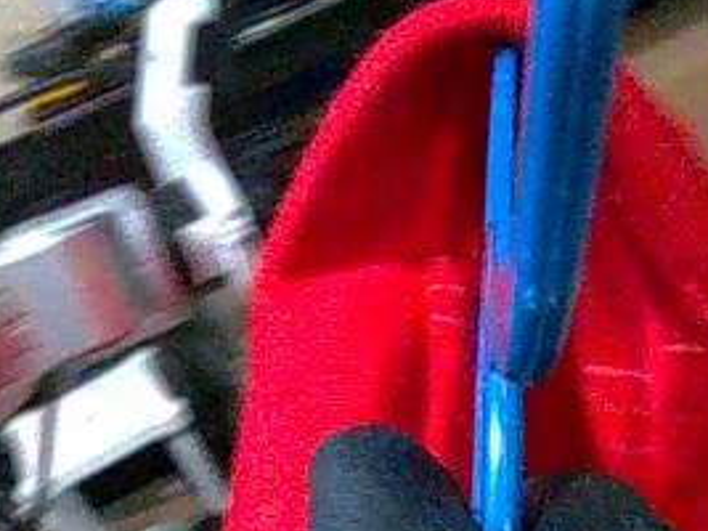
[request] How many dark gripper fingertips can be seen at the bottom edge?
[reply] Two fingertips
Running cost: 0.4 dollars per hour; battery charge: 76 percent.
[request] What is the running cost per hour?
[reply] 0.4 dollars per hour
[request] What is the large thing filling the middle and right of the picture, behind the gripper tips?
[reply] It is a piece of red cloth with a curved top edge.
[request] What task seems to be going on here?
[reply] The gripper seems to be handling a long, thin item next to some fabric.
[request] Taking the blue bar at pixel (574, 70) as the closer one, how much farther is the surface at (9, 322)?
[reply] In this image, the surface at (9, 322) is behind the blue bar at pixel (574, 70) by roughly 31cm.
